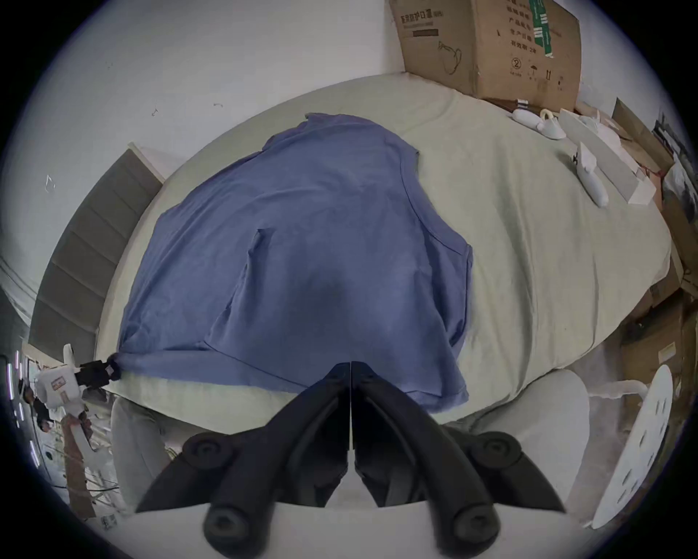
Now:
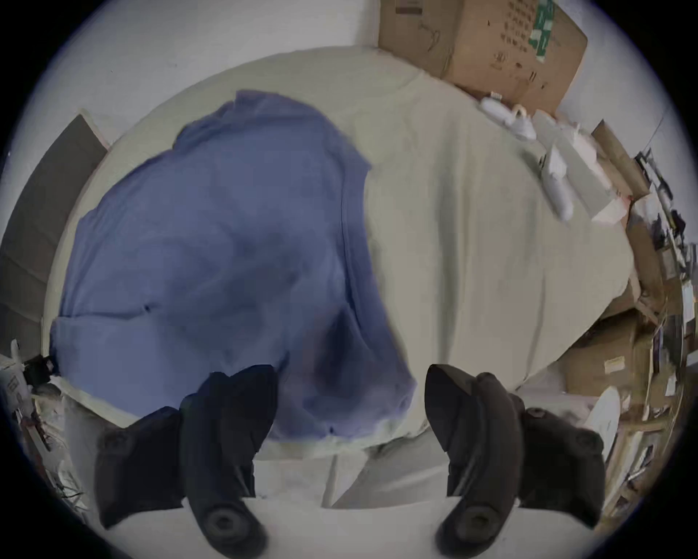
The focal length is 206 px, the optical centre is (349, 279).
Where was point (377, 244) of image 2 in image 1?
[467, 241]
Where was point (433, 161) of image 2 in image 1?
[491, 174]
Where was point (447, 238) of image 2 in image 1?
[515, 233]
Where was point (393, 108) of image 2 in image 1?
[447, 133]
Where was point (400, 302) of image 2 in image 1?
[491, 281]
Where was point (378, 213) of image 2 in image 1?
[463, 219]
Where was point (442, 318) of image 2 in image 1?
[522, 291]
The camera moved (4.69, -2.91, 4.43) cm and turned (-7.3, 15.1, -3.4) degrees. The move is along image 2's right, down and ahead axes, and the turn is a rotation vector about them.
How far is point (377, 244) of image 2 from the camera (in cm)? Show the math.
Match in image 1: (467, 241)
Lens distortion: too large to triangulate
Estimated depth ≈ 15.2 cm
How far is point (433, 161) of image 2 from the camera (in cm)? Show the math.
Match in image 1: (491, 174)
Lens distortion: too large to triangulate
Estimated depth ≈ 18.8 cm
